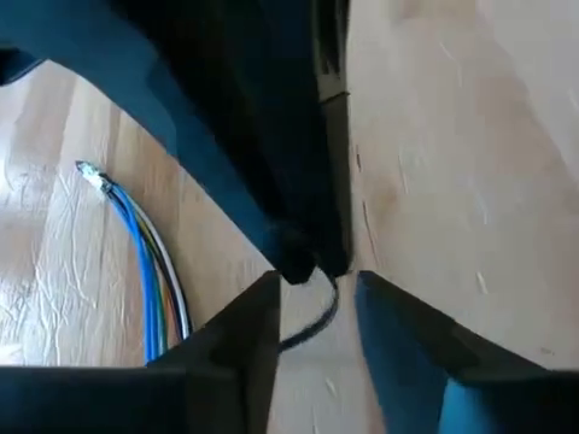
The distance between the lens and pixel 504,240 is 16 centimeters.
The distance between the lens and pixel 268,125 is 7 centimeters.
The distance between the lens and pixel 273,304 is 8 centimeters.
